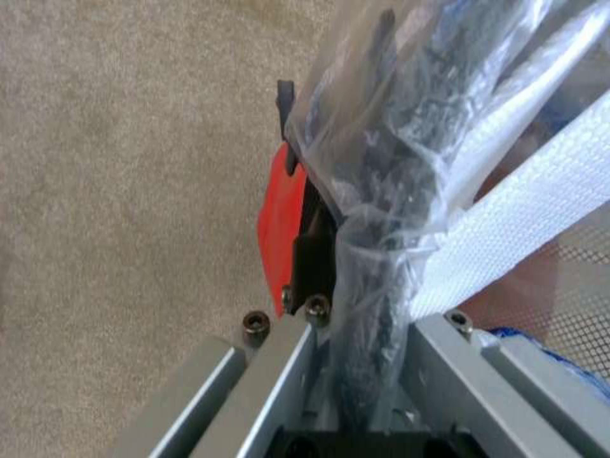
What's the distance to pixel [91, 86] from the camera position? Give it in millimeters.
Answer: Around 393 mm.
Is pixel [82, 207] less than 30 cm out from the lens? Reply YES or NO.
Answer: NO
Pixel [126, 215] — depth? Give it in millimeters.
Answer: Approximately 384 mm.
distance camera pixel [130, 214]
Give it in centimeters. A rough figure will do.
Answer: About 38 cm.
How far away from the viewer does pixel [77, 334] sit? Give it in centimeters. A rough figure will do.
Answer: I'd estimate 36 cm.
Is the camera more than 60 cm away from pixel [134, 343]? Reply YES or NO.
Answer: NO
